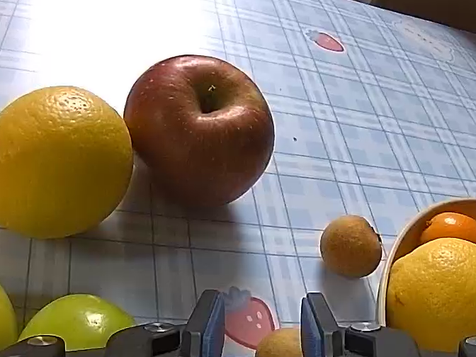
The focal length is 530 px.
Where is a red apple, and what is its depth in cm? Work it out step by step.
Position in the image: (197, 118)
Edges: (161, 61), (242, 194)
Size in the image = √((242 − 161)² + (194 − 61)²) = 156 px
True size ≈ 6.2 cm
Distance from the camera = focal length × true size / size in the image = 530 × 6.2 / 156 = 21.1 cm
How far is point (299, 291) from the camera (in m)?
0.223
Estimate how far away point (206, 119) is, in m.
0.196
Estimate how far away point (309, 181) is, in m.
0.273
